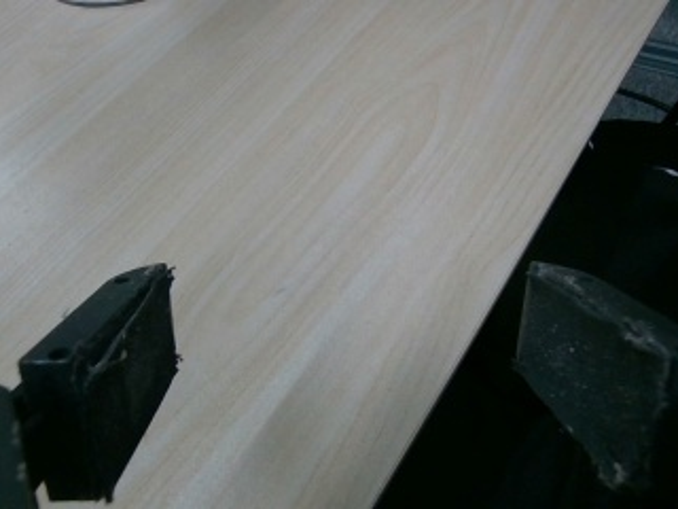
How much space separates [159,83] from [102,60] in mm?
43

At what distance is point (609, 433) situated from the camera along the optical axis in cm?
7.5

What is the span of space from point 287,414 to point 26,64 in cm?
22.9

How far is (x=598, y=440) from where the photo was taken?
0.253ft

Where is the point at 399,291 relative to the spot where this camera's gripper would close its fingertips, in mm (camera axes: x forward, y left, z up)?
(27, -15, -4)

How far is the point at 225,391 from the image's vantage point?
129mm

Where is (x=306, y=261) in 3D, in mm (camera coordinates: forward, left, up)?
(149, 11, -2)

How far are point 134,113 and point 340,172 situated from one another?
0.101 metres

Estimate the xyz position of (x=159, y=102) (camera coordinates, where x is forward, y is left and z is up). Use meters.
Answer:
(0.198, 0.079, 0.067)

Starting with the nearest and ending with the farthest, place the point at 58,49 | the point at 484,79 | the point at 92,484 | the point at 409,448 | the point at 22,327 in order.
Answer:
the point at 92,484 → the point at 409,448 → the point at 22,327 → the point at 484,79 → the point at 58,49

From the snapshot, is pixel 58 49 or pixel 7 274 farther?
pixel 58 49

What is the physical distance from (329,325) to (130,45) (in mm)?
184

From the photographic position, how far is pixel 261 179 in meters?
0.169

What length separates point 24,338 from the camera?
144 mm

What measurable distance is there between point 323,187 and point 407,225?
0.034 metres

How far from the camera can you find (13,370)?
0.456ft

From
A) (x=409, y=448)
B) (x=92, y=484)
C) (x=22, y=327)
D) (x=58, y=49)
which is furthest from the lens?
(x=58, y=49)

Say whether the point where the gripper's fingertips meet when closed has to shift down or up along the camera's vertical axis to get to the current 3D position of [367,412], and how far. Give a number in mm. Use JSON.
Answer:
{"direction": "down", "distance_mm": 35}

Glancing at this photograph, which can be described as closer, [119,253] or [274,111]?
[119,253]

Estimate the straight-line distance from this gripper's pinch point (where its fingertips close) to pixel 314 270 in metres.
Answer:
0.035

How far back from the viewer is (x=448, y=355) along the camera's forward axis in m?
0.129

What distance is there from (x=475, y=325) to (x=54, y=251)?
5.81 inches

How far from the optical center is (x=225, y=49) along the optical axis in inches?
8.38

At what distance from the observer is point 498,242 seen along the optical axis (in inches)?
5.73

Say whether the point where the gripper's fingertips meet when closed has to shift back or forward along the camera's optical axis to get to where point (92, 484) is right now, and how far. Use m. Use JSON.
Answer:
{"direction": "back", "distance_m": 0.049}

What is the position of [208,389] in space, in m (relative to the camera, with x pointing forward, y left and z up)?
(0.130, 0.038, -0.039)
